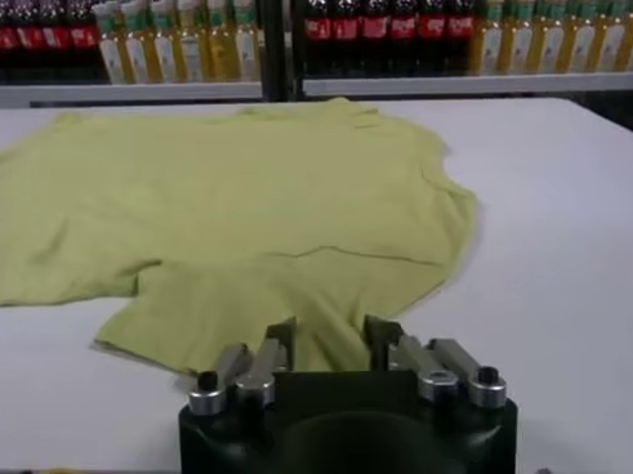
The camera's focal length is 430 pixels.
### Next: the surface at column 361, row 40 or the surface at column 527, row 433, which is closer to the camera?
surface at column 527, row 433

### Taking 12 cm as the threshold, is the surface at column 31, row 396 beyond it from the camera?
yes

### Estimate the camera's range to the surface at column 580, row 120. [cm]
46.9

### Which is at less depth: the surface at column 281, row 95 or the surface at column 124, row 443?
surface at column 124, row 443

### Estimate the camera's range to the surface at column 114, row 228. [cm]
34.7

